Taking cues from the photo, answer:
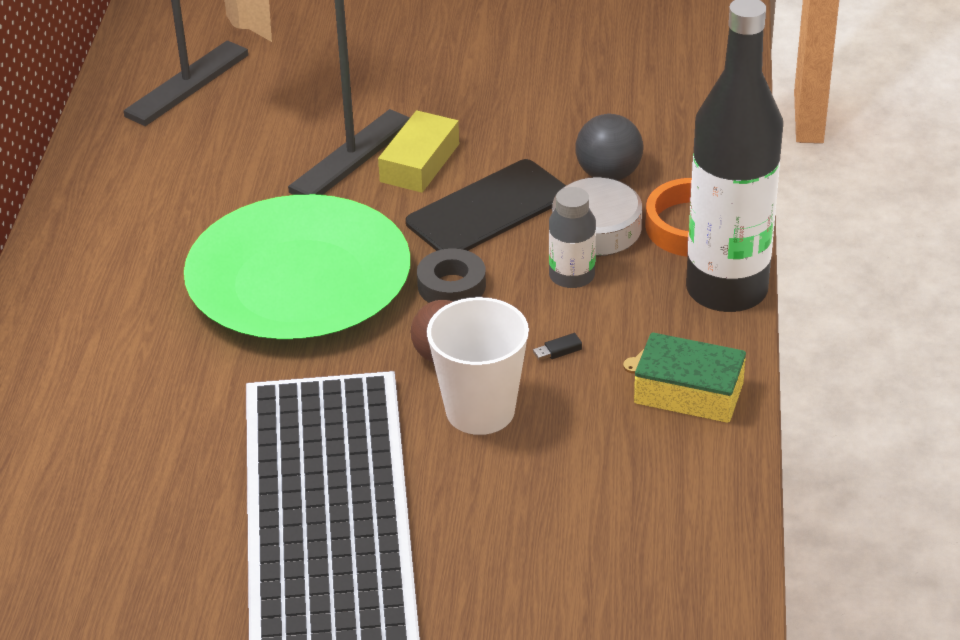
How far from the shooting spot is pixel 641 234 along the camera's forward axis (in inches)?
75.68

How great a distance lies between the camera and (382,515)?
1.629 meters

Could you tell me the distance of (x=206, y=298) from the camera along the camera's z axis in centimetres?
183.8

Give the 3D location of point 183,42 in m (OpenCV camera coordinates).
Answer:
(-0.308, -0.288, 2.087)

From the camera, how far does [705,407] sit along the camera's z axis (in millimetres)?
1719

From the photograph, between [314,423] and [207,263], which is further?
[207,263]

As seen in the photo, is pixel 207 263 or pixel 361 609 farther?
pixel 207 263

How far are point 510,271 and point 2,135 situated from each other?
0.501m

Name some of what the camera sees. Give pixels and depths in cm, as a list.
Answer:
- bottle (572, 239): 182.7 cm
- cup (478, 384): 167.0 cm

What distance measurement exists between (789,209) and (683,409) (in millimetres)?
1483

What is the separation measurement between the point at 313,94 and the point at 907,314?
3.914 feet

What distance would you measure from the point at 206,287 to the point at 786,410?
118.8cm

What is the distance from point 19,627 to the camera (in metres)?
1.571

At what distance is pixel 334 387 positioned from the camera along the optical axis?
1745 millimetres

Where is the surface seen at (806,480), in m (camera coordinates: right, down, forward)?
(0.441, 0.217, 2.711)

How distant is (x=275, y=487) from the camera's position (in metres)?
1.656

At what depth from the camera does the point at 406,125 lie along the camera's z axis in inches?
79.38
